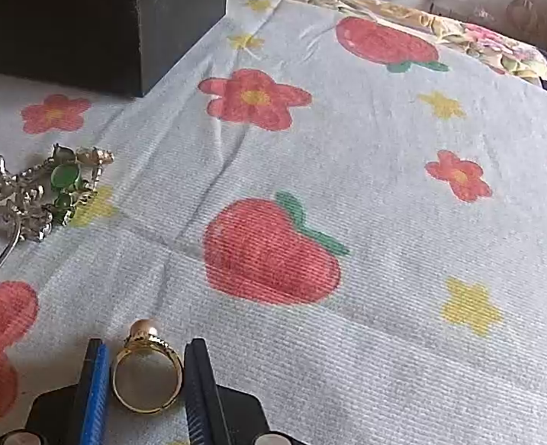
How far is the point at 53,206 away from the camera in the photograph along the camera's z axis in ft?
0.51

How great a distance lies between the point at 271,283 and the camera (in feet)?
0.51

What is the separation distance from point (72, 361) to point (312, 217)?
0.10m

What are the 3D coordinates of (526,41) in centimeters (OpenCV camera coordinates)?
(120.3, -79.5, 181.0)

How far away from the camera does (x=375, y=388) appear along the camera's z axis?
0.442ft

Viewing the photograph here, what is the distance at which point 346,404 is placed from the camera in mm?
129

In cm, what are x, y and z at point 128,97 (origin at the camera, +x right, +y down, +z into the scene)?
(-7.0, -6.3, 22.1)

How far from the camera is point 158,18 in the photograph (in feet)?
0.67

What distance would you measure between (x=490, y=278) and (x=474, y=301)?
17mm

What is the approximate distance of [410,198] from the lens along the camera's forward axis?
0.20 meters

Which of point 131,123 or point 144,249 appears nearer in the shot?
point 144,249

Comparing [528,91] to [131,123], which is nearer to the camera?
[131,123]

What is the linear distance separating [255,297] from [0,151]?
0.423 feet

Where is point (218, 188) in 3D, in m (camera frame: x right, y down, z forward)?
(-0.021, -0.013, 0.183)

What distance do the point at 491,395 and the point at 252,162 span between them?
0.13 m

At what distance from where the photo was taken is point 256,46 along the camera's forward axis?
0.919 feet

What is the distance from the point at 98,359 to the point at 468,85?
29.0 centimetres

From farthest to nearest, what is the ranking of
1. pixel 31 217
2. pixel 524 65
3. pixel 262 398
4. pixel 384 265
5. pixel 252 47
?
pixel 524 65 → pixel 252 47 → pixel 384 265 → pixel 31 217 → pixel 262 398

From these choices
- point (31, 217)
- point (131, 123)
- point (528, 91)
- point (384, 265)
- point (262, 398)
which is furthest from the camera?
point (528, 91)

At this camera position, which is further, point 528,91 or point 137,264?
point 528,91

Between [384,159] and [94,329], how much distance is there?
0.488 feet

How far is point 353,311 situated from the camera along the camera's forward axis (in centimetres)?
15.3

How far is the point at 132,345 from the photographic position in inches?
4.76
